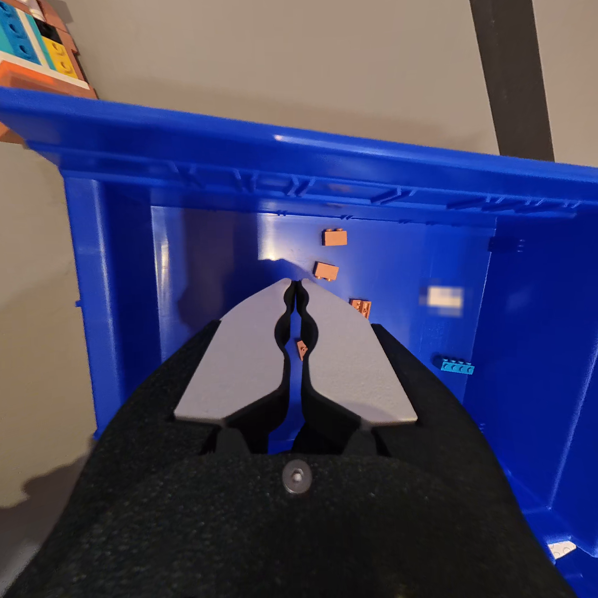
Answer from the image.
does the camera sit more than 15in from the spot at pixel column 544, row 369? No
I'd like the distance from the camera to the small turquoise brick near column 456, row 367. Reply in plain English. About 8.6in.
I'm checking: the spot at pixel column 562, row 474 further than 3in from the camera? Yes
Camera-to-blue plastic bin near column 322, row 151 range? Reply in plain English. That's 3.2in.
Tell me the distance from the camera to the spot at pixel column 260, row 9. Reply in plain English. About 6.0in.
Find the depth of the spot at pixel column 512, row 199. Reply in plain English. It's about 5.0in away.
